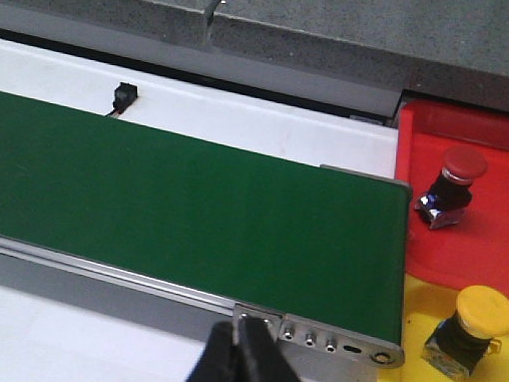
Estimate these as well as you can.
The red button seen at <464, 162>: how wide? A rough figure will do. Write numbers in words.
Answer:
four centimetres
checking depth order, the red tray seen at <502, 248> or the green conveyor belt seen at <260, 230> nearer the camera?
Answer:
the green conveyor belt
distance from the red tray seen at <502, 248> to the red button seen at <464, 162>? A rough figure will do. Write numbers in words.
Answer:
ten centimetres
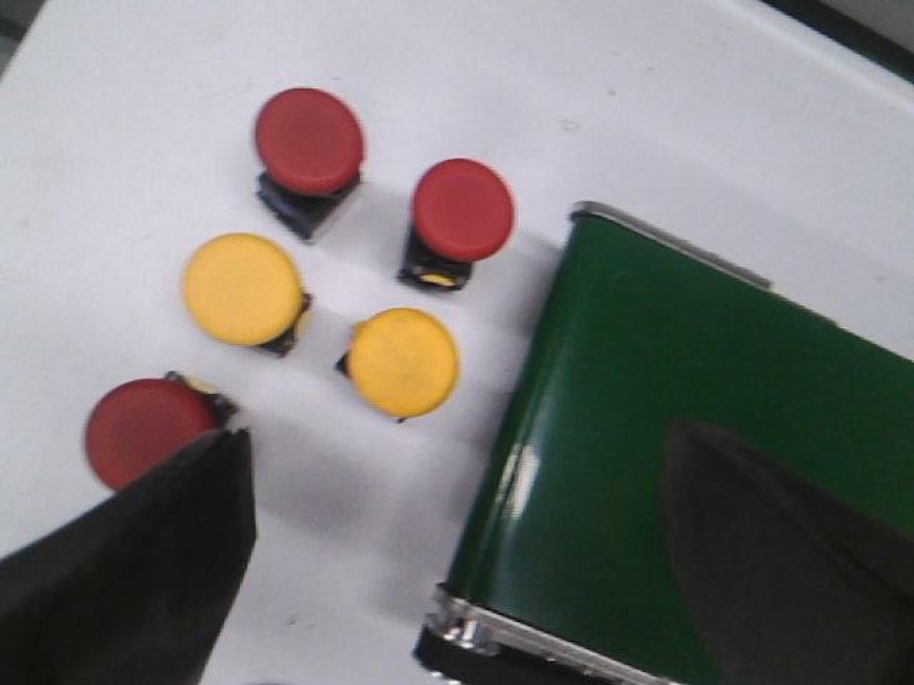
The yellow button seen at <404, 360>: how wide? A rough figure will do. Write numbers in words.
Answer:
four centimetres
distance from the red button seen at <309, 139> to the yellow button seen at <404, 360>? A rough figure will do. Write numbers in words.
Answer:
eight centimetres
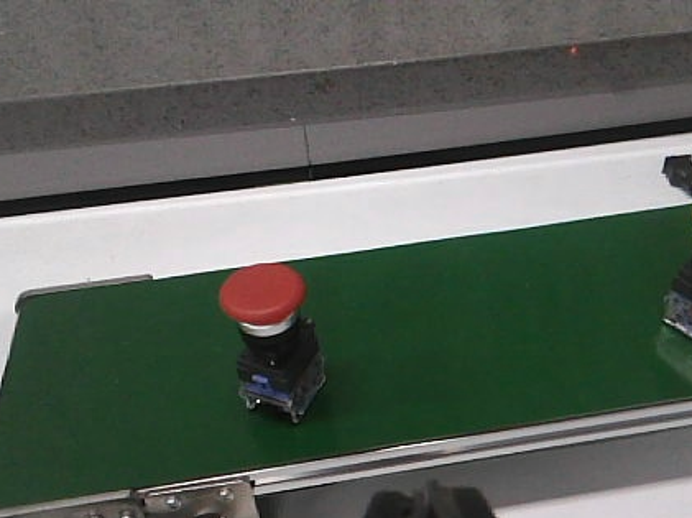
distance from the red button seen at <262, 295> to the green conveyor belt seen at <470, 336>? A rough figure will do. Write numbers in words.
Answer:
thirteen centimetres
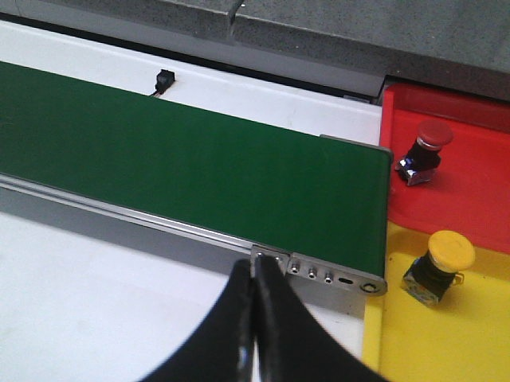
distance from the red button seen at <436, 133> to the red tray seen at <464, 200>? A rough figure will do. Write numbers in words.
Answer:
ten centimetres
